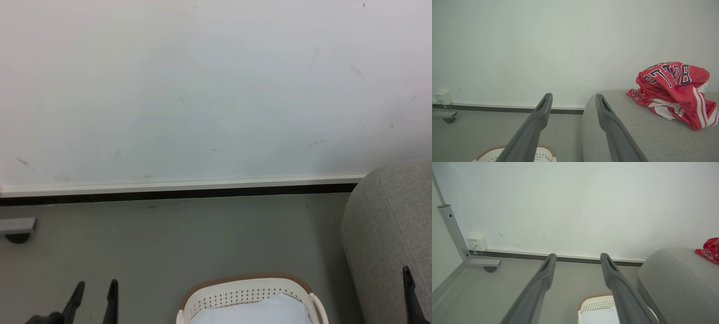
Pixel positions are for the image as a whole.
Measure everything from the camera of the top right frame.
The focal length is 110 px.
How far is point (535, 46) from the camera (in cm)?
62.6
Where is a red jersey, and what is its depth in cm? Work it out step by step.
Pixel: (675, 90)
Edge pixels: (667, 119), (689, 64)
Size in pixels = √((689 - 667)² + (119 - 64)²) = 59 px
True size ≈ 15.7 cm
Distance = focal length · true size / size in pixels = 110 · 15.7 / 59 = 29.3 cm
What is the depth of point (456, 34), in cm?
59.2
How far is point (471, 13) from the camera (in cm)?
54.5
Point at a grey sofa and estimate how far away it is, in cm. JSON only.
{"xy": [653, 138], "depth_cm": 24.8}
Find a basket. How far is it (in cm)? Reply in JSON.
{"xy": [543, 155], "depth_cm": 46.6}
